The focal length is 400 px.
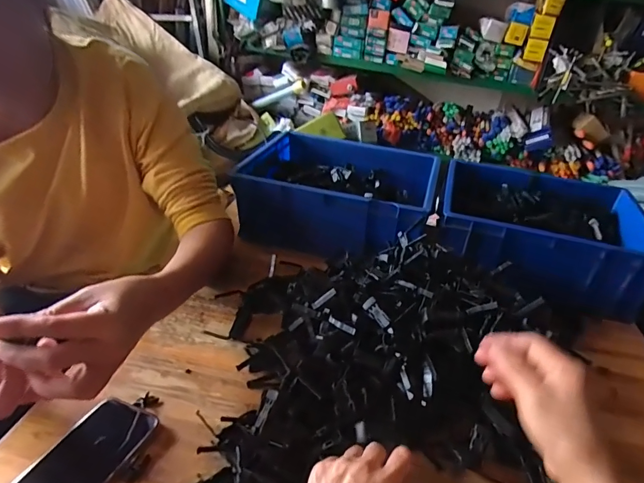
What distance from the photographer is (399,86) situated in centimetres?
209.0

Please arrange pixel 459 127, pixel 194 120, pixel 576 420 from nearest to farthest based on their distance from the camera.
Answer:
1. pixel 576 420
2. pixel 194 120
3. pixel 459 127

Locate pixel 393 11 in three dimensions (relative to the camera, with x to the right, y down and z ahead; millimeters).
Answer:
(304, -958, 1705)

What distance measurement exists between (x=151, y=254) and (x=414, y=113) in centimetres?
144.6

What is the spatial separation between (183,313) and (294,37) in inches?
64.00

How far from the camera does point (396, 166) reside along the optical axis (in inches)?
32.64

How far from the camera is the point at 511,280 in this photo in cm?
59.7

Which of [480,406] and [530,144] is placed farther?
[530,144]

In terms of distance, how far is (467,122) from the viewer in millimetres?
1874

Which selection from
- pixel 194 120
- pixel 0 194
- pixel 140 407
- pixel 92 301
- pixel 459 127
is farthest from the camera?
pixel 459 127

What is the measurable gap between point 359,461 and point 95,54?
63.9 cm

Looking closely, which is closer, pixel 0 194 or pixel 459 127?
pixel 0 194

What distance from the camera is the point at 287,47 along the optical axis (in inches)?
74.45

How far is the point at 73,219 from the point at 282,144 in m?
0.402

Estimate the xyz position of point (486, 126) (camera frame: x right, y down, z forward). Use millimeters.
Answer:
(771, -533, 1829)

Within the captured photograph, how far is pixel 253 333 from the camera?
0.559 meters

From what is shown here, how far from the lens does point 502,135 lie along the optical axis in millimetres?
1738

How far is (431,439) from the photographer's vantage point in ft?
1.334

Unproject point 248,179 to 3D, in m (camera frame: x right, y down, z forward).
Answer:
(-0.114, -0.096, 0.653)

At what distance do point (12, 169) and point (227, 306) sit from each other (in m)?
0.338

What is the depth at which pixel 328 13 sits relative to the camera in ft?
5.750

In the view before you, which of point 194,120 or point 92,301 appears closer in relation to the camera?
point 92,301

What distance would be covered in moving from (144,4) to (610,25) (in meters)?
2.297
